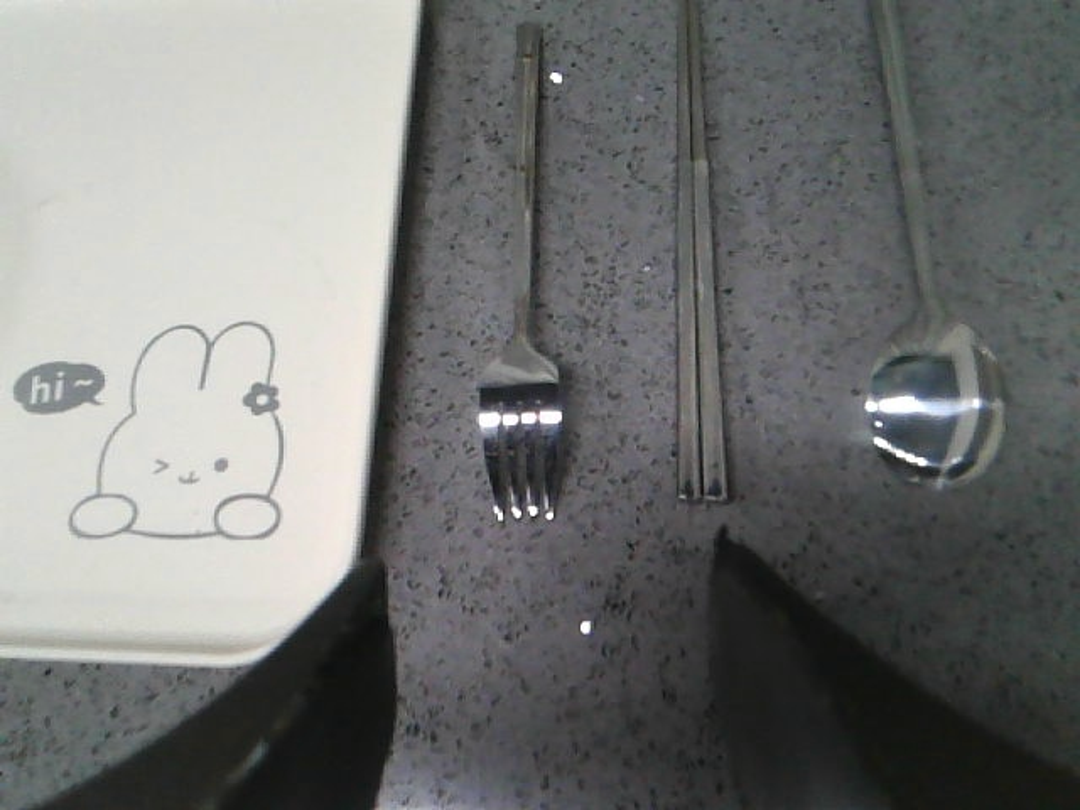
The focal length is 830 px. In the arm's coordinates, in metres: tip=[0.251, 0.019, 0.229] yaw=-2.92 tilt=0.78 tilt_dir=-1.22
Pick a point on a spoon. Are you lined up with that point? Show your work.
Spoon: at (935, 400)
Spot straight below the gripper: (611, 680)
Gap right in the image ~ 0.096 m
Gap up in the image ~ 0.073 m
Image right, in the arm's axes = (cos(yaw), sin(yaw)) = (cos(-2.92), sin(-2.92)) = (-0.976, -0.220)
Image up, in the arm's axes = (-sin(yaw), cos(yaw)) = (0.220, -0.976)
Move = gap right * image right + gap up * image up = 0.096 * (-0.976, -0.220) + 0.073 * (0.220, -0.976) = (-0.078, -0.092) m
Goal = tip + move = (0.251, 0.019) + (-0.078, -0.092) = (0.173, -0.073) m
Length of the move = sqrt((-0.078)**2 + (-0.092)**2) = 0.121 m
Lined up (within 0.02 m)? 0.121 >= 0.02, so no
